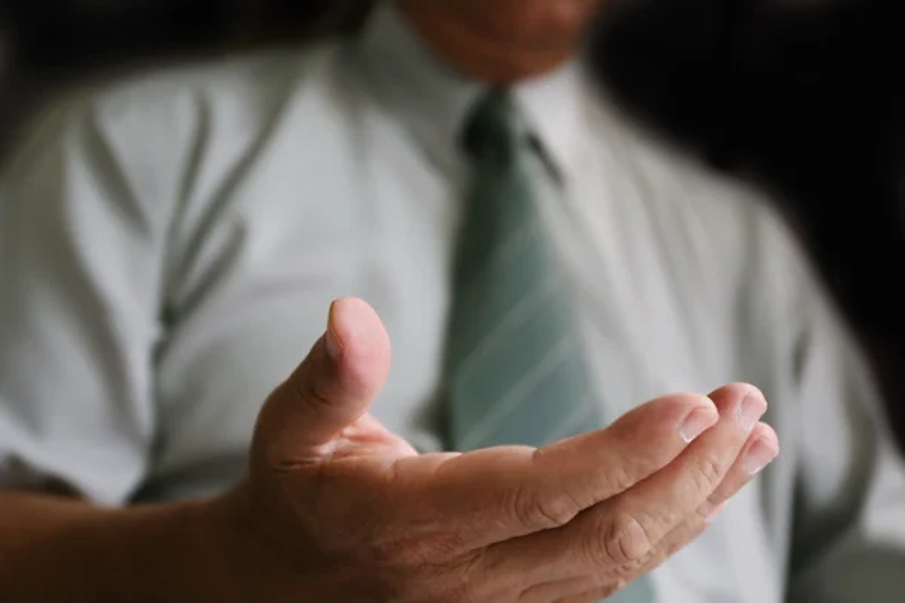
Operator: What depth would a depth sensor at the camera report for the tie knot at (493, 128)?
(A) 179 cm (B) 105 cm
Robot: B
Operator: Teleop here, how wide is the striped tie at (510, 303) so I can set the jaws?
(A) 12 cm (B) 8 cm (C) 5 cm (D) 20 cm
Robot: B
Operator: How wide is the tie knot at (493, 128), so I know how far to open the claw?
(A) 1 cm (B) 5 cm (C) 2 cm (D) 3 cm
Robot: B
